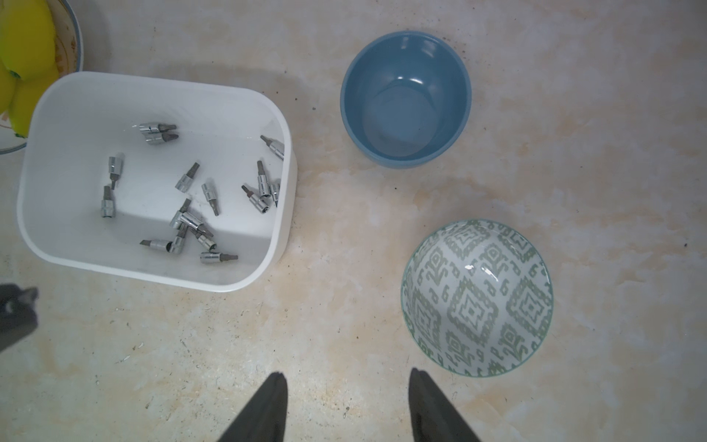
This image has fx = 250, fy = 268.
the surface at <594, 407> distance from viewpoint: 235 millimeters
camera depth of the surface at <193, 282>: 208 millimeters
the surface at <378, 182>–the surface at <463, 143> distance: 96 millimeters
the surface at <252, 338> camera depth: 268 millimeters
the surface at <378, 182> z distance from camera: 264 millimeters
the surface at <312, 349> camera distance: 261 millimeters
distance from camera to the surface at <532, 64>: 256 millimeters
